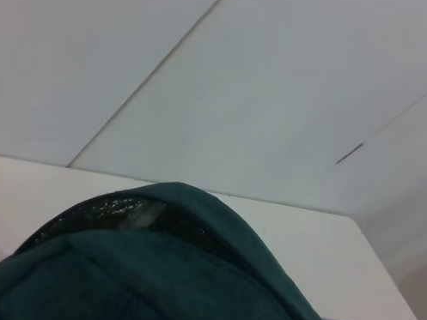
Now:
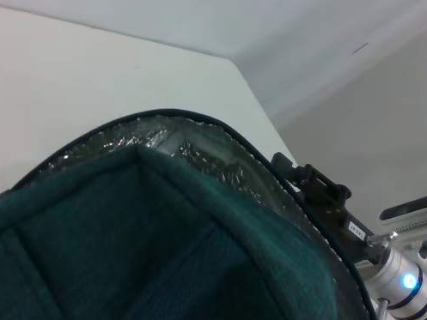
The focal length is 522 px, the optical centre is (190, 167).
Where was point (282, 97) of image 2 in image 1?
[402, 250]
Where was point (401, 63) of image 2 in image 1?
out of view
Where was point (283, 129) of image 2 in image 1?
[403, 281]
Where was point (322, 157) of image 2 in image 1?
out of view
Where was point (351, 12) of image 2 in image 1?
out of view
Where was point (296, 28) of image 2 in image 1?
[416, 190]
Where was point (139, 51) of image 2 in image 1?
[268, 212]
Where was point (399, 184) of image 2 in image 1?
out of view
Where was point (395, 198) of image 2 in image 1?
out of view
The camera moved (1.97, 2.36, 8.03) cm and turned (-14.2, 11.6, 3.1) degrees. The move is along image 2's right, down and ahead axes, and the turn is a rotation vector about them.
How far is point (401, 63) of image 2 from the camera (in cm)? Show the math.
In image 1: out of view, so can't triangulate
Depth ≈ 145.6 cm
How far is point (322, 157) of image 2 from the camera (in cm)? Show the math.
In image 1: out of view, so can't triangulate
Depth ≈ 158.2 cm
